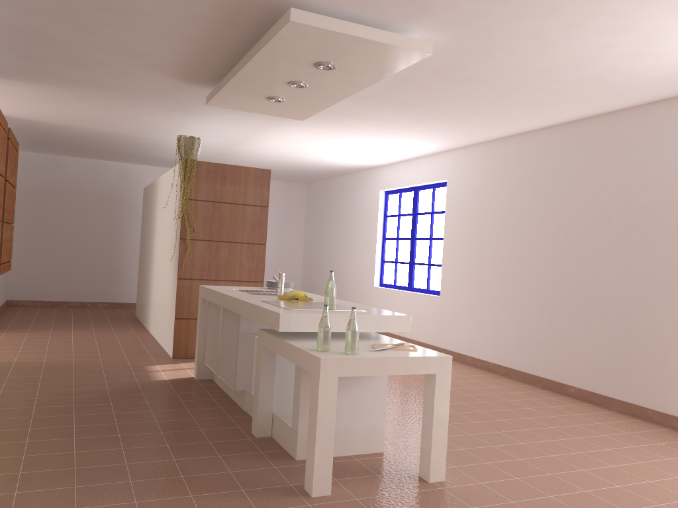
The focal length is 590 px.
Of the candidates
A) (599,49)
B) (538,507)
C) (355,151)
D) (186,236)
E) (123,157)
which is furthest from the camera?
(123,157)

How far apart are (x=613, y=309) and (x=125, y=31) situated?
428 cm

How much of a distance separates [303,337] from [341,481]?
0.82 metres

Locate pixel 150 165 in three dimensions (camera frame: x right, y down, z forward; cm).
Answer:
(-328, -154, 1021)

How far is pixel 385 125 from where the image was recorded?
19.8 ft

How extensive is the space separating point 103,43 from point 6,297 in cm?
674

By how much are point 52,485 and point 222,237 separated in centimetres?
359

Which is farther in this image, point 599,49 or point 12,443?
point 599,49

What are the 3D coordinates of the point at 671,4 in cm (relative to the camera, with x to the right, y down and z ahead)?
(168, -126, 297)

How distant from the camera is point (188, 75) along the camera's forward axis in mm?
4699

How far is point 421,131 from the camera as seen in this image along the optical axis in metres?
6.20

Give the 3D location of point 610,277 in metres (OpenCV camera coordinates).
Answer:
(2.28, 0.20, 4.93)

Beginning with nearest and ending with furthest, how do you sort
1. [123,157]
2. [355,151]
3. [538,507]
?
[538,507], [355,151], [123,157]

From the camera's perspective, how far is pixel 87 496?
2.58 metres

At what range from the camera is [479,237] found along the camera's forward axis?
6542 mm

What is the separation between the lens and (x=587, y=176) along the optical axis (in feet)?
17.1

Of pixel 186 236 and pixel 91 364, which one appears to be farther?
pixel 186 236

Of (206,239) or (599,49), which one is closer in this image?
(599,49)

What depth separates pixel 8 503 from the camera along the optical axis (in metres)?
2.47

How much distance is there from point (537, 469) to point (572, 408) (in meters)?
1.70

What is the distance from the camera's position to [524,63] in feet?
13.0

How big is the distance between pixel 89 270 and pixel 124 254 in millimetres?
611

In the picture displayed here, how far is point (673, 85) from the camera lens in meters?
4.22
